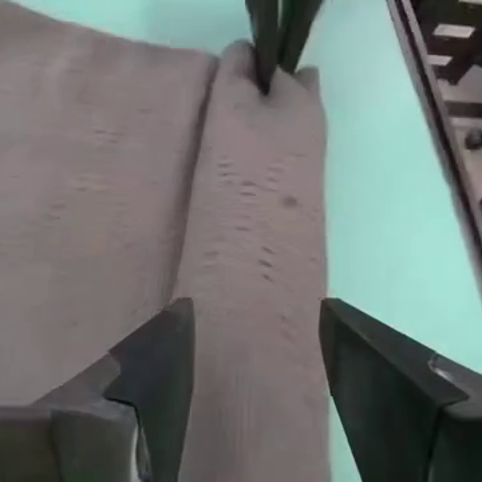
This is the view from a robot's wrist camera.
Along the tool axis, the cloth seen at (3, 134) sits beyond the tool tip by 0.129 m.
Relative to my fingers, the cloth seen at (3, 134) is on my left.
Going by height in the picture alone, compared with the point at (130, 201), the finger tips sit lower.
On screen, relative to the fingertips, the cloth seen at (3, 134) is higher.
